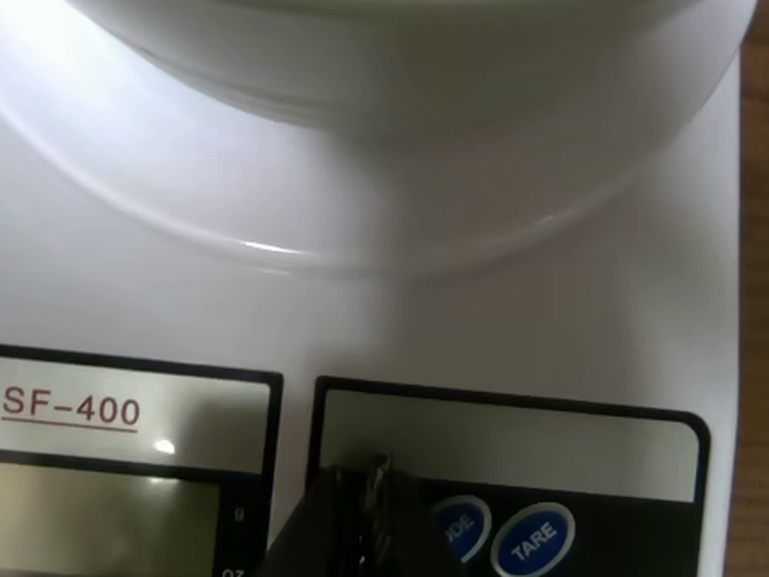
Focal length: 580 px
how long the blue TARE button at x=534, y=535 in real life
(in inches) It comes to about 0.6 in.
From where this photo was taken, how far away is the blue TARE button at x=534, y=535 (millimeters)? It's roughly 97 mm from the lens.
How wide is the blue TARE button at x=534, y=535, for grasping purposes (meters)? Somewhere near 0.011 m.
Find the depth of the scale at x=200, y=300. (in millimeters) It's about 96 mm away.
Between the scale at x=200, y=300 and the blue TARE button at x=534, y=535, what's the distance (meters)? Close to 0.069 m.
